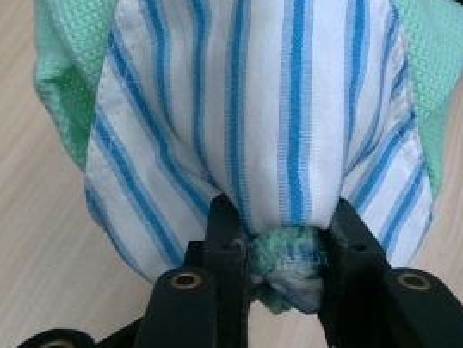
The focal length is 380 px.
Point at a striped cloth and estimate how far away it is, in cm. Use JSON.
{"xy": [255, 104], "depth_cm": 7.9}
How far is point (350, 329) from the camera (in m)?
0.079
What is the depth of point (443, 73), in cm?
10.6
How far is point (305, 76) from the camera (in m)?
0.077
